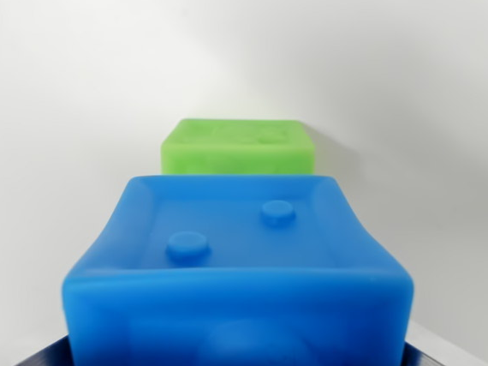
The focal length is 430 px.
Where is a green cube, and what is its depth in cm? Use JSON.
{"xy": [201, 145], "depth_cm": 15.0}
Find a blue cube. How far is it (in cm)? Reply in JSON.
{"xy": [217, 278], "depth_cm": 7.0}
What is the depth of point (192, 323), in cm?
7.2
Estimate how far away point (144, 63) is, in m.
0.191
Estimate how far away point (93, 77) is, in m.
0.192
